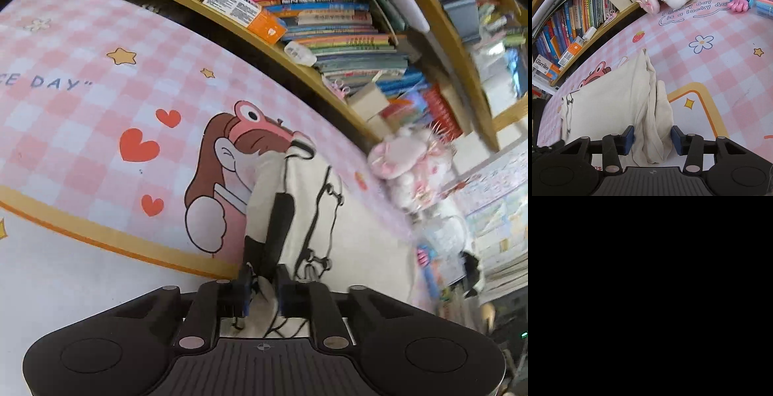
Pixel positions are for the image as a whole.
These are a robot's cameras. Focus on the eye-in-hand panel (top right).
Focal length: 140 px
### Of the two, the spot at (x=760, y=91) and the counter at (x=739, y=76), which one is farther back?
counter at (x=739, y=76)

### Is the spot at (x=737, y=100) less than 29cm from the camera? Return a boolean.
true

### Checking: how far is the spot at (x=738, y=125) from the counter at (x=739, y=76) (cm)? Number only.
6.2

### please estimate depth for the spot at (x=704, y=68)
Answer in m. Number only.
0.181

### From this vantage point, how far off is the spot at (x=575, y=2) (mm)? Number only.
359

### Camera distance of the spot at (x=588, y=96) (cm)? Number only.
22.5

